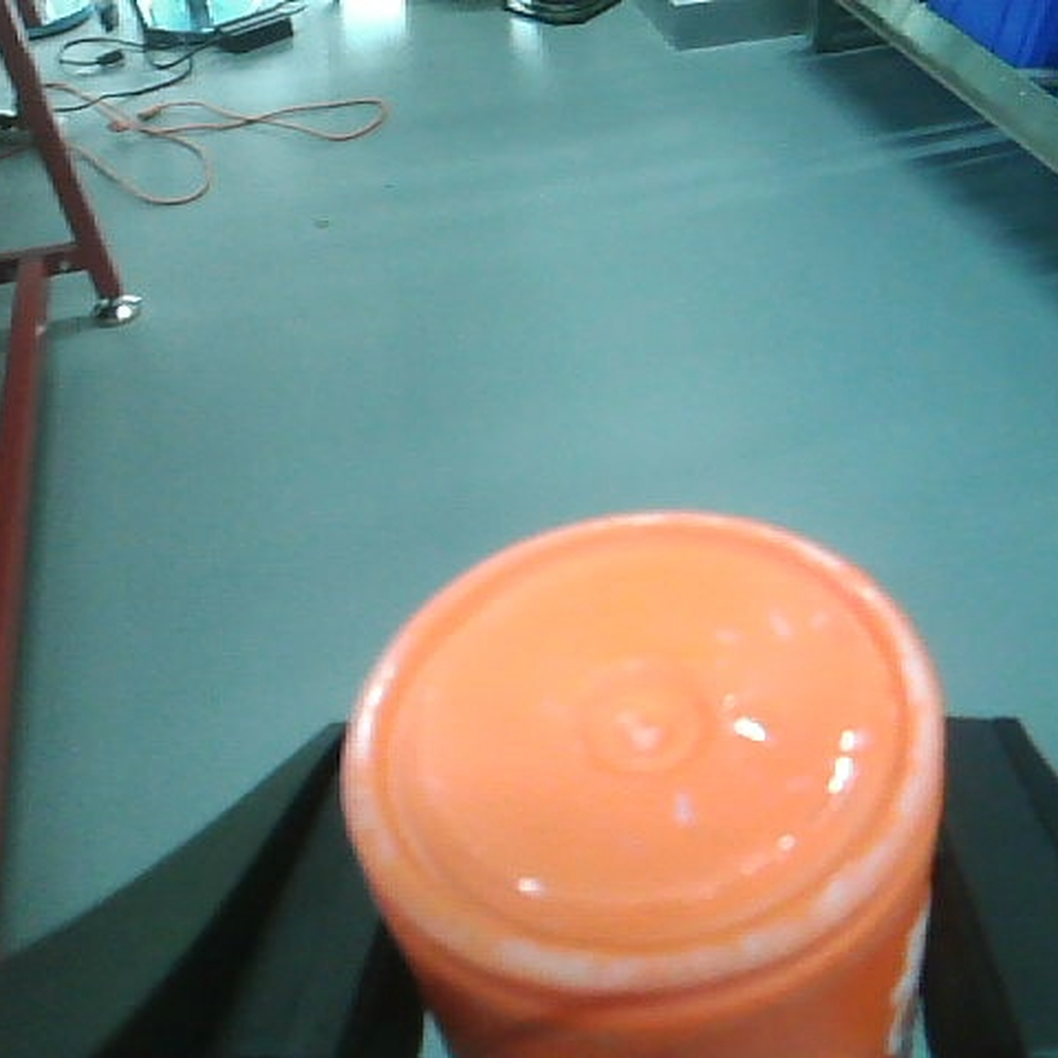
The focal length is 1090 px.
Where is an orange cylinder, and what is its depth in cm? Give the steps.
Pixel: (642, 739)
Endpoints: (342, 784), (944, 784)
Size in pixels = 944 - 342 = 602 px
Real size ≈ 5.2 cm
Distance from the camera = focal length * real size / size in pixels = 1090 * 5.2 / 602 = 9.4 cm
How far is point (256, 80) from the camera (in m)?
2.585
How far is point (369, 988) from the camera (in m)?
0.092
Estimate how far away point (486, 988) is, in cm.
8.6
